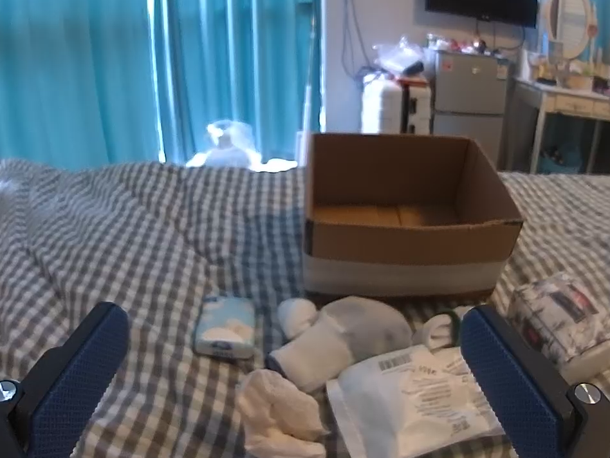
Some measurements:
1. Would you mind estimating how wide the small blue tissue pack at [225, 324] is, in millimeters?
56 mm
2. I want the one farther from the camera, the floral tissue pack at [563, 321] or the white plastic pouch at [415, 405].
The floral tissue pack
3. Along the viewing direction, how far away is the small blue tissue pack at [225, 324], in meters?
0.352 m
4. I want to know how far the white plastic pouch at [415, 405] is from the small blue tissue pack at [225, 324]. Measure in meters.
0.186 m
